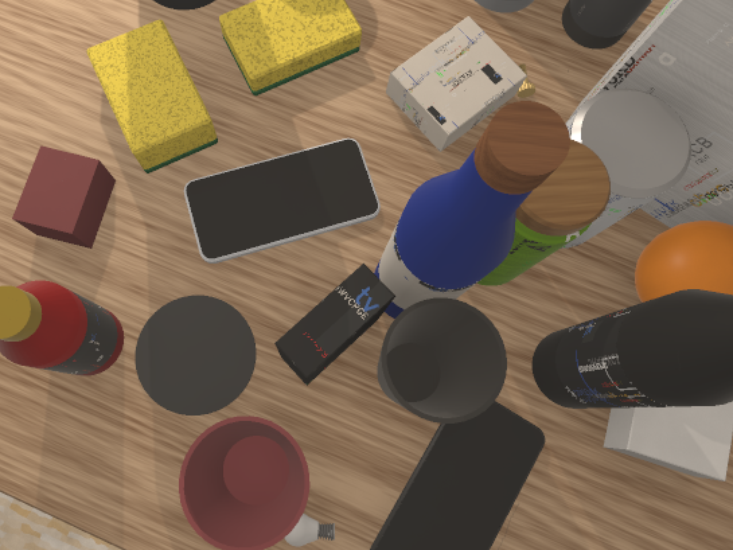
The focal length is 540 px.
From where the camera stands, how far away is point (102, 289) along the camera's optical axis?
1.315 feet

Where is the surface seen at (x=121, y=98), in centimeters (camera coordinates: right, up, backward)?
(-19.0, 13.6, -40.4)

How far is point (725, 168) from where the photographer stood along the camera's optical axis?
38.7 centimetres

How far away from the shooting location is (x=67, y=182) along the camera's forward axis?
1.255ft

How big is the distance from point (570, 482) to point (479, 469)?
0.229 ft

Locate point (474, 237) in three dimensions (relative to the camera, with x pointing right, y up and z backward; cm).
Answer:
(4.9, 1.7, -26.0)

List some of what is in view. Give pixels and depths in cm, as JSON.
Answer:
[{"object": "bulb", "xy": [310, 531], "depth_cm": 35.7}, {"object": "bottle", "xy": [50, 328], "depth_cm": 29.6}, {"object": "cup", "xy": [244, 484], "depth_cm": 37.3}, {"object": "coaster", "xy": [195, 355], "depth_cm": 39.2}]

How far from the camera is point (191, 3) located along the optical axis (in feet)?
1.52

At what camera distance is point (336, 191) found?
1.423ft

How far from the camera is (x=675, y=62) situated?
1.132ft

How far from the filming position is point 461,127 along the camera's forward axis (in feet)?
1.45

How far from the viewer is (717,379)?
0.27 meters

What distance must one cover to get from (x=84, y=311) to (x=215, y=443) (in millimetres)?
120
